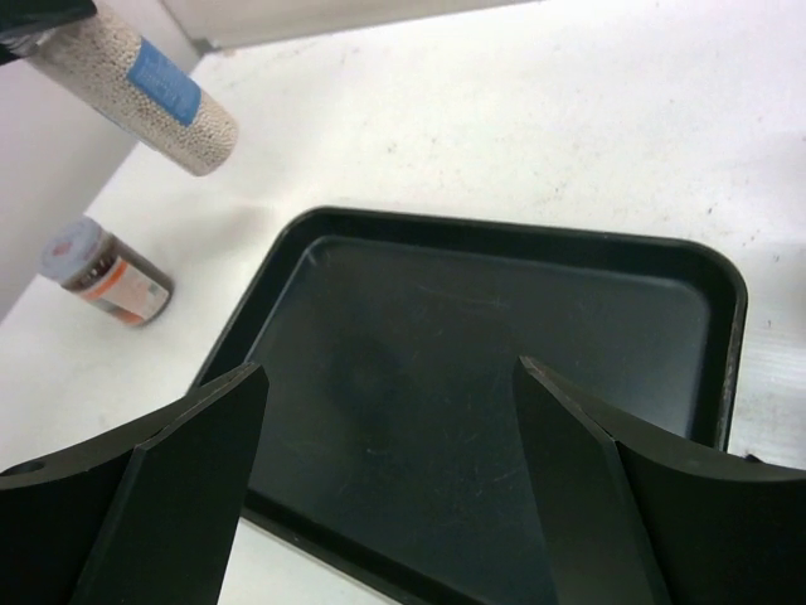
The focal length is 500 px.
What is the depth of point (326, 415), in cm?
34.4
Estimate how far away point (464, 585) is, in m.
0.260
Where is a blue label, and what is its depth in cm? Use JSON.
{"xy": [155, 74], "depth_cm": 32.9}
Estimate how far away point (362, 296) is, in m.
0.388
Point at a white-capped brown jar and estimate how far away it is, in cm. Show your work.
Position in the image: (93, 265)
Endpoints: (90, 301), (125, 244)
Apparent size = √((125 - 90)² + (301 - 244)²) = 67 px
Real size ≈ 5.7 cm
Depth = focal length × real size / apparent size = 500 × 5.7 / 67 = 42.5 cm
